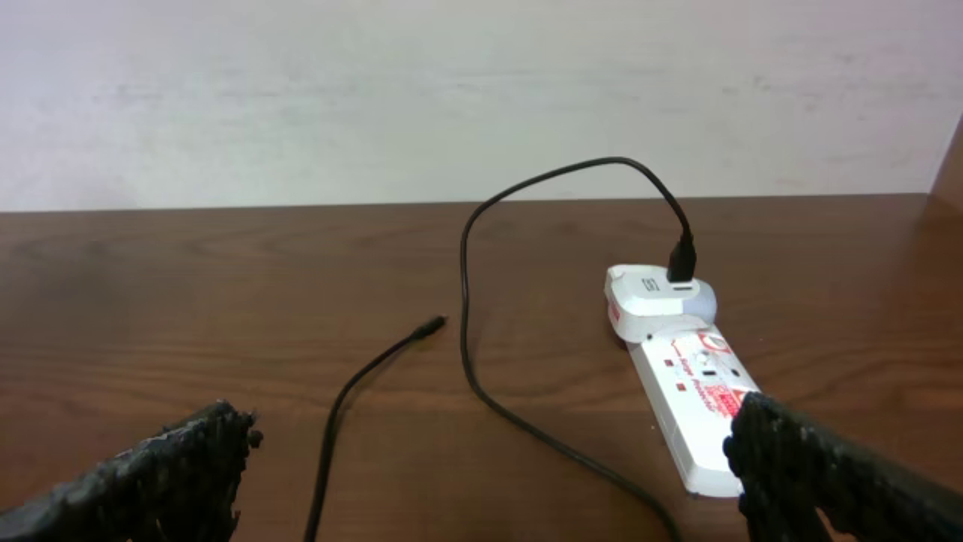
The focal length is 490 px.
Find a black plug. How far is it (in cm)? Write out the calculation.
Position in the image: (680, 273)
Edges: (678, 282), (688, 235)
Apparent size = sqrt((688 - 678)**2 + (282 - 235)**2) = 48 px
True size ~ 3.4 cm
Depth = focal length * true size / apparent size = 490 * 3.4 / 48 = 34.7 cm
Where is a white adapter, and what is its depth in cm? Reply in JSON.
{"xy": [697, 383], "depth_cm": 30.5}
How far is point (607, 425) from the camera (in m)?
0.310
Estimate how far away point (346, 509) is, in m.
0.268
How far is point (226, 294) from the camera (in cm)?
45.9
